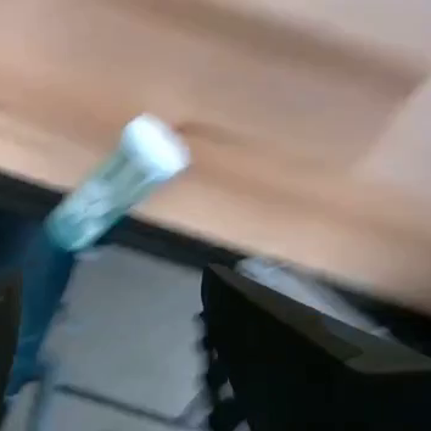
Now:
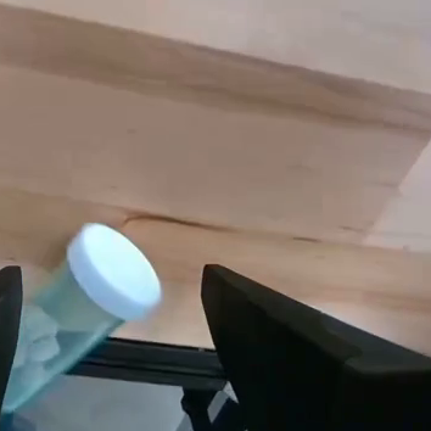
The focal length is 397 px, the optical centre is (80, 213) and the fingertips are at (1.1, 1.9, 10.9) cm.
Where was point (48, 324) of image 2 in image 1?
[108, 191]
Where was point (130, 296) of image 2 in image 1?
[162, 166]
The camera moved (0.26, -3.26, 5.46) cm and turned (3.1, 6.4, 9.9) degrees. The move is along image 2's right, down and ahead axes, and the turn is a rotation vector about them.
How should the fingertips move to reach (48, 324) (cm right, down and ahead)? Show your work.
In image 1: (108, 191)
Lens distortion: small
Corrected for the turn = (108, 191) rotated by (-3.1, -6.4, -9.9) degrees = (61, 212)
Disparity in y = 212 - 324 = -112 px
Pixels from centre = 212 - 213 = -1 px
Depth = (focal length * move down - pixels from centre * move ahead) / disparity = (397 * (-3.26) - (-1) * 5.46) / (-112) = (-1294.22 - (-5.46)) / (-112) = -1288.76 / (-112) = 11.5 cm
Right of the camera = (x - centre x) * depth / focal length = (48 - 80) * 11.5 / 397 = -0.9 cm
Down from the camera = (y - centre y) * depth / focal length = (324 - 213) * 11.5 / 397 = 3.2 cm
Offset = (right, down, depth) - fingertips = (-0.9, 3.2, 11.5) - (1.1, 1.9, 10.9) = (-2.0, 1.3, 0.6) cm
Would closing now pinch that exact spot? maybe
